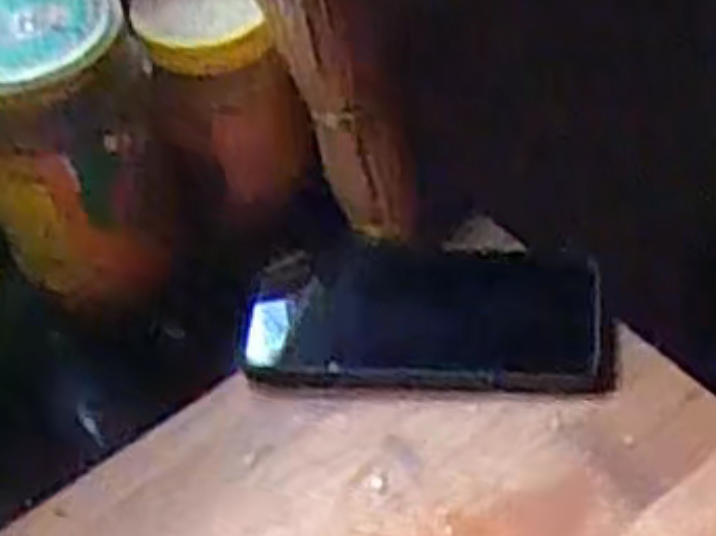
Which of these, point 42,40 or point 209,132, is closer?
point 42,40

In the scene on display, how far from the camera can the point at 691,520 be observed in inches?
21.14

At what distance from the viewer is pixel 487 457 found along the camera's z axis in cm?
57.2

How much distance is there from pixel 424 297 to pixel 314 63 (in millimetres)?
119

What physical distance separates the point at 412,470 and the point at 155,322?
0.529 ft

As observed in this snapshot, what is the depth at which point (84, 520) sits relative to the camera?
22.94 inches

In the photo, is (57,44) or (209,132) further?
(209,132)

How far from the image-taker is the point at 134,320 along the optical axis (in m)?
0.659

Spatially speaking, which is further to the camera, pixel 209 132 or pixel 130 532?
pixel 209 132

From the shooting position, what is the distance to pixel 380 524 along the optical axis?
561 millimetres

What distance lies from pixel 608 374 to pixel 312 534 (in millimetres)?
150

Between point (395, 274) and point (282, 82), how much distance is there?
10.4 cm

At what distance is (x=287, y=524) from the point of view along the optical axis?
57.0 cm

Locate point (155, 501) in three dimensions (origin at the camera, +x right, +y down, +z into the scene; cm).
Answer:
(-8.7, 10.1, 58.3)

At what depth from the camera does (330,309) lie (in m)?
0.624

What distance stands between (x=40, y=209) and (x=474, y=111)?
7.96 inches

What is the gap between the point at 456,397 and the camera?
591 millimetres

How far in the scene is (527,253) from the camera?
25.11 inches

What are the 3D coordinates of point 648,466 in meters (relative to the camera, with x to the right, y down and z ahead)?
(0.125, 0.086, 0.563)

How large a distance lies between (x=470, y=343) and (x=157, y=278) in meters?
0.154

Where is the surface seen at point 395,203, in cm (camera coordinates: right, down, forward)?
(1.9, -3.2, 65.0)
